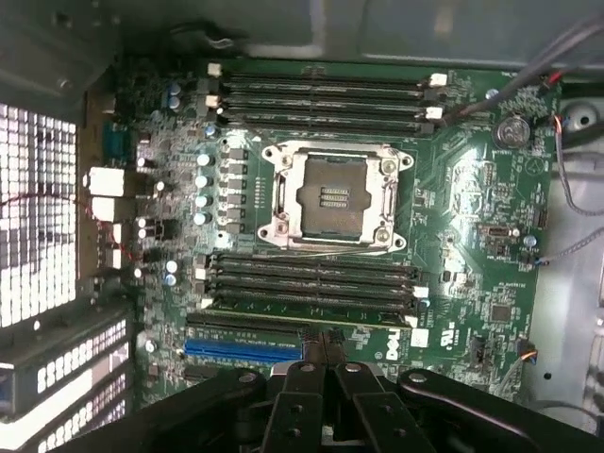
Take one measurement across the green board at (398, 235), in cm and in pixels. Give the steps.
Physical span: about 25.5 cm
Opposite edges: (182, 232), (543, 238)
Apparent span = sqrt((543 - 182)^2 + (238 - 232)^2) = 361 px
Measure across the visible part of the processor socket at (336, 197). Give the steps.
Physical span: about 8.5 cm
Opposite edges: (273, 193), (396, 201)
Apparent span = sqrt((396 - 273)^2 + (201 - 193)^2) = 123 px
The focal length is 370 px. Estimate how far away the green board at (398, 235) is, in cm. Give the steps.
Distance from the camera = focal length * physical span / apparent span = 370 * 25.5 / 361 = 26.1 cm
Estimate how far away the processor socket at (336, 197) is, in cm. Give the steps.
Distance from the camera = focal length * physical span / apparent span = 370 * 8.5 / 123 = 25.6 cm
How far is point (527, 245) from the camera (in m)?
0.254
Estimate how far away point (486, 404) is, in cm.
8.8
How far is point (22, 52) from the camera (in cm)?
16.8
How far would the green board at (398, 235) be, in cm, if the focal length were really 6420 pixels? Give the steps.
Distance from the camera = focal length * physical span / apparent span = 6420 * 25.5 / 361 = 453.5 cm
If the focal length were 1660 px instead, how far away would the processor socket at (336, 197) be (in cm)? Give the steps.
Distance from the camera = focal length * physical span / apparent span = 1660 * 8.5 / 123 = 114.7 cm
